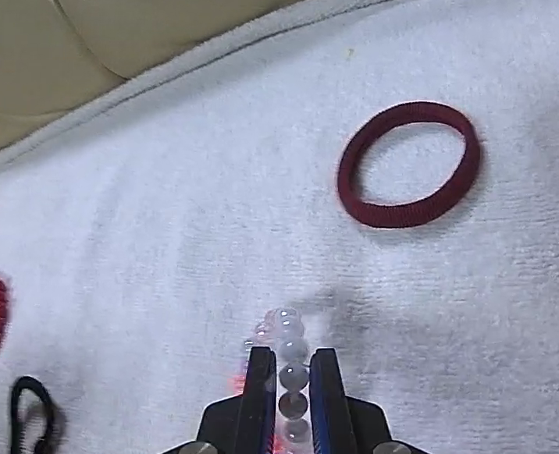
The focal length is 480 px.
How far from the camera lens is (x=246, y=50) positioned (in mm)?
250

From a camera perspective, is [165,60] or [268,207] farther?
[165,60]

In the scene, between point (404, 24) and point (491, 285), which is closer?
point (491, 285)

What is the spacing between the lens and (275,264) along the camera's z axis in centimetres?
17.3

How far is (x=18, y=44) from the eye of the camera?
0.278m

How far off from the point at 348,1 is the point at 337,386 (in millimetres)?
196

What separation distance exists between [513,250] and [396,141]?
0.061 meters

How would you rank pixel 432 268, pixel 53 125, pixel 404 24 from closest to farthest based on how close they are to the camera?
pixel 432 268, pixel 404 24, pixel 53 125

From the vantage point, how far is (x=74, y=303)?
21.3 cm

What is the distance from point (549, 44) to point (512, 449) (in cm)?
15.0

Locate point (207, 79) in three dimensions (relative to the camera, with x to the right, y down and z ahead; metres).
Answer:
(-0.039, -0.080, 0.253)

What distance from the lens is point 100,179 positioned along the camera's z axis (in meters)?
0.252

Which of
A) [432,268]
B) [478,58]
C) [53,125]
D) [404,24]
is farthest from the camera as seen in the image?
[53,125]

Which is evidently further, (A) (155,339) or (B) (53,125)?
(B) (53,125)

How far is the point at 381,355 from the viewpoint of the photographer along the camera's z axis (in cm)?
14.1

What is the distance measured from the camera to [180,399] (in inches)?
6.44

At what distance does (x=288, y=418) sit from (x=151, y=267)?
10.4cm

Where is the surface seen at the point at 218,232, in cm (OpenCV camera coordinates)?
(-2.5, 0.2, 19.2)

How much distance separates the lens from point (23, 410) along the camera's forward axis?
0.196 m

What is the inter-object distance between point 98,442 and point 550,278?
6.84 inches

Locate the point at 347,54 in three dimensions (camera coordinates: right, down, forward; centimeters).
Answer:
(3.1, -8.0, 21.0)

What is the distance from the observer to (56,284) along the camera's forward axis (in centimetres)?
22.6

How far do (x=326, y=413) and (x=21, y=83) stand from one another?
31.6 centimetres
